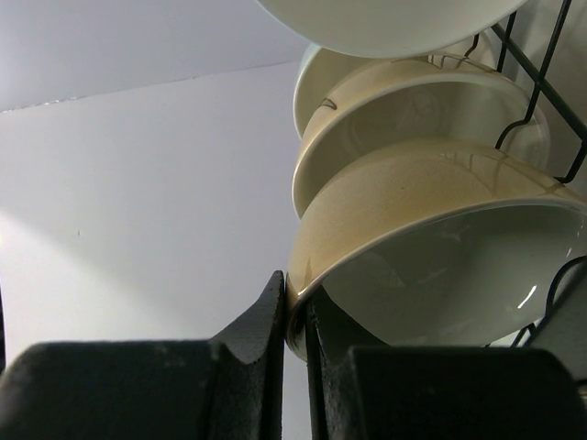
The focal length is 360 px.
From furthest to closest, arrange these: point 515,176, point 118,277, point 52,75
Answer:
point 118,277 > point 52,75 > point 515,176

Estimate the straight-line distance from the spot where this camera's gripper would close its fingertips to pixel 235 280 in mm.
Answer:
581

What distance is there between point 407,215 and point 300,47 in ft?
1.976

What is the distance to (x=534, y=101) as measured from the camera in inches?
5.25

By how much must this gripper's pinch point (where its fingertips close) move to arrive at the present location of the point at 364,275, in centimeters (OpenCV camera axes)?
(3.2, 0.6, 2.5)

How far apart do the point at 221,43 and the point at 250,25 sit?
0.072 metres

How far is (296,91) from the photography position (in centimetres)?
20.5

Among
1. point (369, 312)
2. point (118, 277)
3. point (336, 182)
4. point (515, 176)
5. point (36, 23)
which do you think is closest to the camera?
point (515, 176)

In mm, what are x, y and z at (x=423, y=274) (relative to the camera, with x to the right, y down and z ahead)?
(61, 24, 179)

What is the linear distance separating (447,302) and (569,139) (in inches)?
3.48

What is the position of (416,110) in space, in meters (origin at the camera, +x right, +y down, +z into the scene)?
(0.058, -0.057, 0.178)

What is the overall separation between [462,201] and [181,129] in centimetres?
70.0

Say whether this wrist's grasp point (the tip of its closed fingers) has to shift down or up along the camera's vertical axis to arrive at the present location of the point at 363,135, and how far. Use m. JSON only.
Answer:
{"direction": "up", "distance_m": 0.064}

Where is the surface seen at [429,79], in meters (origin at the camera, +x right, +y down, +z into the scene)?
(0.048, -0.054, 0.133)

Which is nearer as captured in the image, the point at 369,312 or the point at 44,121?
the point at 369,312

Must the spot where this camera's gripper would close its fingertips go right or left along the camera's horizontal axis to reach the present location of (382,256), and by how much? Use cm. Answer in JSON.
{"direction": "right", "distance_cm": 4.1}

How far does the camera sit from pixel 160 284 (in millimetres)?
741

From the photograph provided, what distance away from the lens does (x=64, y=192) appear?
30.26 inches

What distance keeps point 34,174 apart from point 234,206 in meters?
0.466

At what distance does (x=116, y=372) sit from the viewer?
32mm

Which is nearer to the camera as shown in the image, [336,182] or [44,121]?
[336,182]

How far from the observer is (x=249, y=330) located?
0.084m

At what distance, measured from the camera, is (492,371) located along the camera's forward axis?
0.106 feet

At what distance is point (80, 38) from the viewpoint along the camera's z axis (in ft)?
1.851

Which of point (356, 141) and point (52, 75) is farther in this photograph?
point (52, 75)

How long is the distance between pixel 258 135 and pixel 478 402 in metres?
0.689

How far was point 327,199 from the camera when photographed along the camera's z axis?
0.123 m
